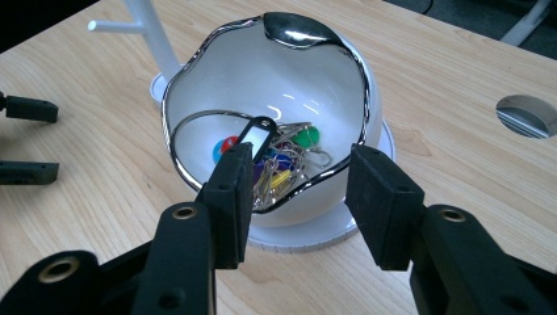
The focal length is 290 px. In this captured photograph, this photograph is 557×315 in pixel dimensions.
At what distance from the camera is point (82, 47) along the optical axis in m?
0.371

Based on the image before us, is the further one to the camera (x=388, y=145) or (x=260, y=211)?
(x=388, y=145)

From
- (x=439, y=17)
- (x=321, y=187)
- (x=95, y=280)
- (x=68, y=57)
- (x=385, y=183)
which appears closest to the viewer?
(x=95, y=280)

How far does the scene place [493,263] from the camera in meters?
0.055

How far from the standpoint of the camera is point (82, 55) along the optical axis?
1.189 feet

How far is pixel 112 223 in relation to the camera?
23.5 cm

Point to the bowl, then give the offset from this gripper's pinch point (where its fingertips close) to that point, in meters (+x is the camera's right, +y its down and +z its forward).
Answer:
[315, 79], offset (0.019, -0.064, 0.098)

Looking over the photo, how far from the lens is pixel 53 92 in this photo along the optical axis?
0.331m

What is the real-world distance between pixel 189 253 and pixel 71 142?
30.0 cm

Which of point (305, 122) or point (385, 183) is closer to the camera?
point (385, 183)

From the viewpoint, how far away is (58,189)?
259 millimetres

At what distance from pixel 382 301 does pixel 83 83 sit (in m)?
0.379

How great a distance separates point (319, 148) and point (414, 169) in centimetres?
8.2

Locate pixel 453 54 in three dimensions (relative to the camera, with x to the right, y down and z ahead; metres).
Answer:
(0.185, -0.108, 0.298)

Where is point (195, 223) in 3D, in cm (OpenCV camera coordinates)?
(-2.0, 1.6, 6.8)

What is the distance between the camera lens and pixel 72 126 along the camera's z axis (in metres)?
0.298

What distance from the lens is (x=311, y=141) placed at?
22.2cm

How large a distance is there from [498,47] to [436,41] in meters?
0.060
